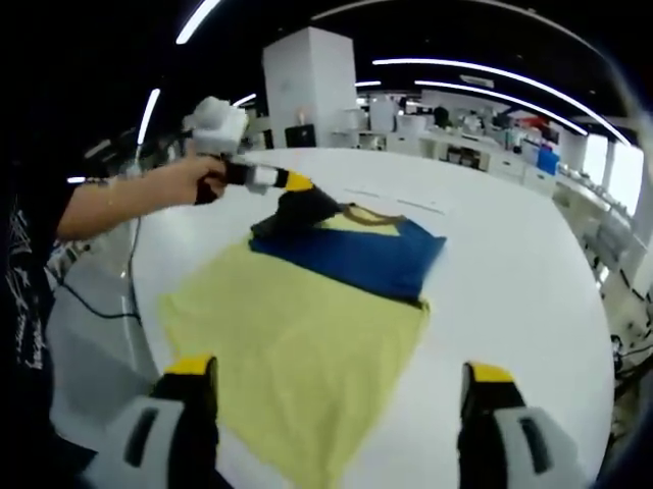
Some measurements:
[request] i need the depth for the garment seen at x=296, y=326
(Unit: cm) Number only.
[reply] 23.8
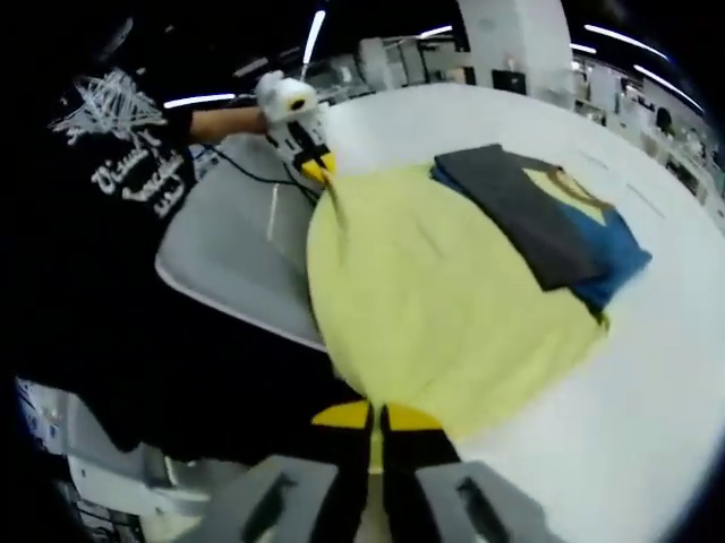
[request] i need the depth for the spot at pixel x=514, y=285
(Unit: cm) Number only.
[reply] 16.9
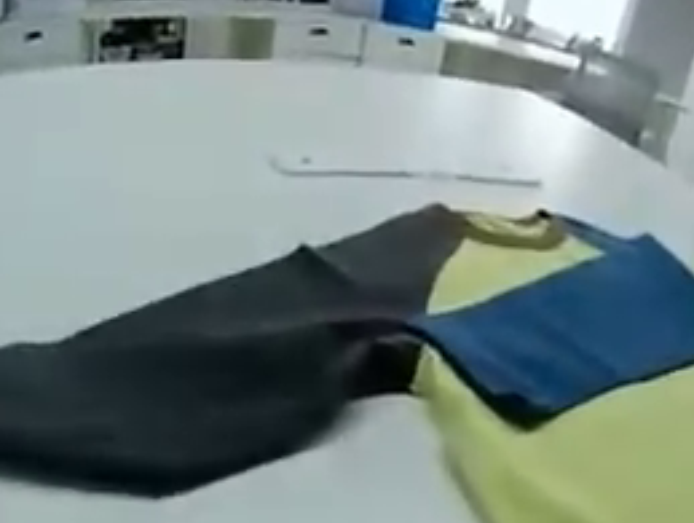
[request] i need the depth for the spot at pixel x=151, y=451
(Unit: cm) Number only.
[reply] 20.8
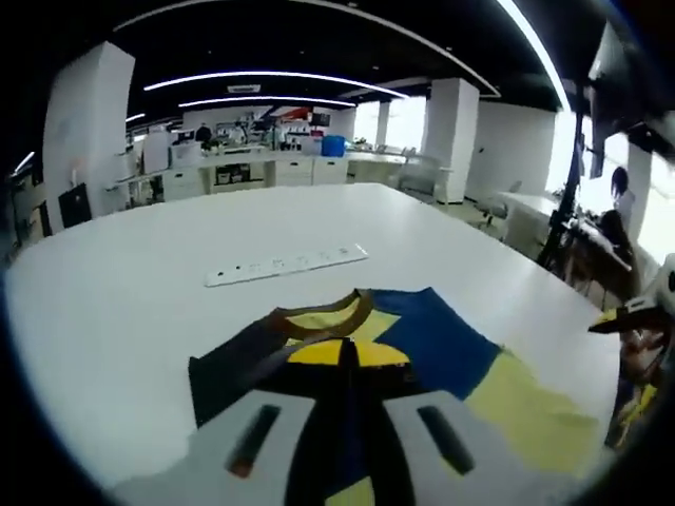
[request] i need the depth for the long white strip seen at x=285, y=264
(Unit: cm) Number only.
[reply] 37.8
